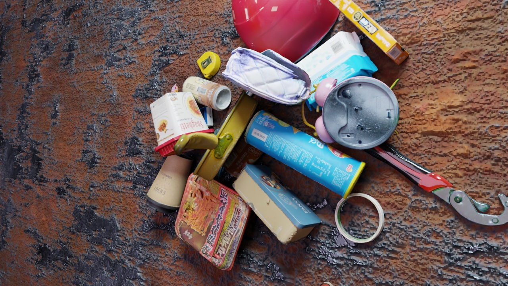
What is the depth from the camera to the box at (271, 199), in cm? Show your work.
Opposite edges: (241, 171), (306, 236)
Physical size parallel to the image plane ≈ 17.7 cm
Apparent size = √((306 - 241)² + (236 - 171)²) = 92 px
Focal length ≈ 360 px
Distance from the camera = focal length × physical size / apparent size = 360 × 17.7 / 92 = 69.3 cm
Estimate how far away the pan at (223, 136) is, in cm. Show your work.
Opposite edges: (250, 95), (193, 173)
Physical size parallel to the image plane ≈ 17.3 cm
Apparent size = √((250 - 193)² + (173 - 95)²) = 97 px
Distance from the camera = focal length × physical size / apparent size = 360 × 17.3 / 97 = 64.2 cm
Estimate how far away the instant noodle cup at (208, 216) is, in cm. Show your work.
Opposite edges: (225, 185), (203, 256)
Physical size parallel to the image plane ≈ 16.3 cm
Apparent size = √((225 - 203)² + (256 - 185)²) = 74 px
Distance from the camera = focal length × physical size / apparent size = 360 × 16.3 / 74 = 79.3 cm
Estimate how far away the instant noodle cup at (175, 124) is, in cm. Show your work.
Opposite edges: (154, 150), (206, 122)
Physical size parallel to the image plane ≈ 13.3 cm
Apparent size = √((206 - 154)² + (150 - 122)²) = 59 px
Distance from the camera = focal length × physical size / apparent size = 360 × 13.3 / 59 = 81.2 cm
